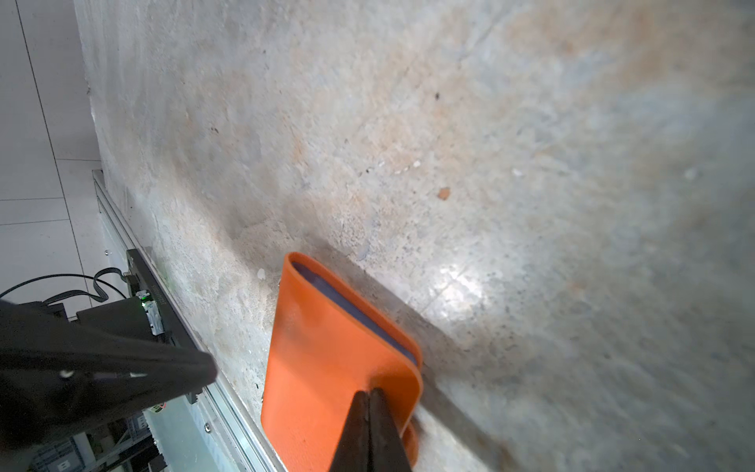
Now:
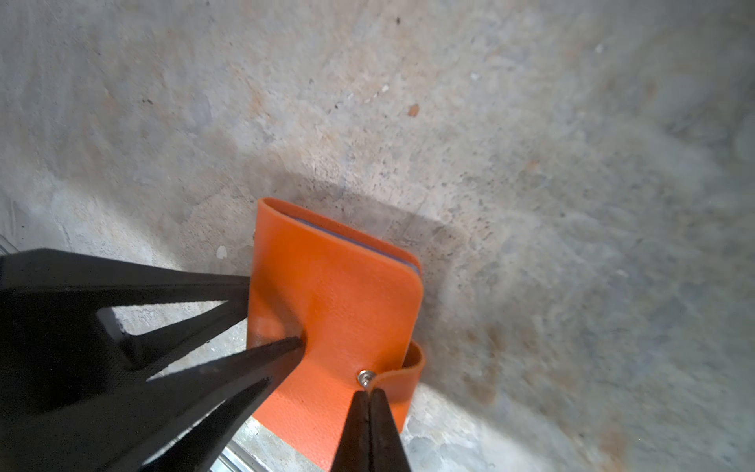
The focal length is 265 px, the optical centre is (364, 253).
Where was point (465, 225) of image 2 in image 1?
[487, 328]
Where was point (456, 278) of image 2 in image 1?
[471, 376]
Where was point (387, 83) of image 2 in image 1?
[419, 159]
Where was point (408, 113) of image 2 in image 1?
[438, 195]
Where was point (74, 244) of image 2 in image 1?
[161, 231]
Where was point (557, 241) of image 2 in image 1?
[595, 382]
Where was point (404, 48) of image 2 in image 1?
[441, 126]
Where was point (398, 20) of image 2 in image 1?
[437, 96]
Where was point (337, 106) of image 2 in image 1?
[369, 171]
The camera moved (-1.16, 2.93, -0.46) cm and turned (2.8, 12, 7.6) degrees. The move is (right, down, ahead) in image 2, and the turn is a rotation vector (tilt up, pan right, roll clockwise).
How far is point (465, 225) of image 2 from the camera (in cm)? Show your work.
Match in image 1: (487, 328)
Lens distortion: small
With the camera's turn undone = (487, 328) rotated by (-2.8, -12, -7.6) degrees = (435, 324)
Shift in y = 324 − 225 = 99 px
Pixels from centre = 324 − 253 = 71 px
Depth = (focal length × move down − pixels from centre × move ahead) ÷ shift = (265 × 2.93 − 71 × (-0.46)) ÷ 99 = (776.45 − (-32.66)) ÷ 99 = 809.11 ÷ 99 = 8.2 cm
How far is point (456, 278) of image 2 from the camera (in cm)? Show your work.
Match in image 1: (471, 376)
Lens distortion: small, but non-square pixels can throw off triangulation
Depth ≈ 9.4 cm
